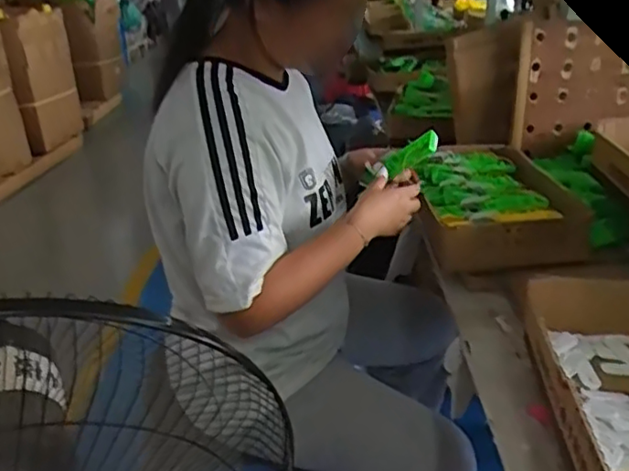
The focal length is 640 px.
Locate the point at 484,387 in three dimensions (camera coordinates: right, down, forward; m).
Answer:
(0.195, 0.175, 0.738)

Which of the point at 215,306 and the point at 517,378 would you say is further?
the point at 215,306

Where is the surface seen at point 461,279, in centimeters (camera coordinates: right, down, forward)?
(21.2, 6.4, 92.6)

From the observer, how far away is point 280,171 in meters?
0.881

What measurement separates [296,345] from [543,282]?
0.374 meters

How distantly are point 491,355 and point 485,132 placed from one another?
72.8 cm

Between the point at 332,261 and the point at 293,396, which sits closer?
the point at 332,261

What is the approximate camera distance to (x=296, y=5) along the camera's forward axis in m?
0.815

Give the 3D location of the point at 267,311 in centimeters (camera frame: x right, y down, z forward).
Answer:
(-6.0, 9.8, 81.9)

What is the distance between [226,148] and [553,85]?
2.648ft

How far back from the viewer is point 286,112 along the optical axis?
0.929 metres

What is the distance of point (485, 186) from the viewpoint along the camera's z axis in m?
1.094

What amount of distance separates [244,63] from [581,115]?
78.7cm

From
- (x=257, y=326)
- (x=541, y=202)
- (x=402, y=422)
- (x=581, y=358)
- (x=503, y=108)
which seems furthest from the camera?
(x=503, y=108)

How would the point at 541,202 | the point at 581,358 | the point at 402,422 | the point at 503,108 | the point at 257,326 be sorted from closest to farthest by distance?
the point at 581,358, the point at 257,326, the point at 402,422, the point at 541,202, the point at 503,108

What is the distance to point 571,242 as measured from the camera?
907 millimetres

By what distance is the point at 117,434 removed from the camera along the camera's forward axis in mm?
464

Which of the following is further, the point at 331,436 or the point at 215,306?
the point at 331,436

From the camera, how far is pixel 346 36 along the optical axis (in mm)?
912

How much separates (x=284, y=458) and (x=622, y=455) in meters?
0.310

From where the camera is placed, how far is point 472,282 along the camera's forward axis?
0.923 m

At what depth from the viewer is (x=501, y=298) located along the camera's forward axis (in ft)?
2.933

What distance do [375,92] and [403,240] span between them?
1192 mm
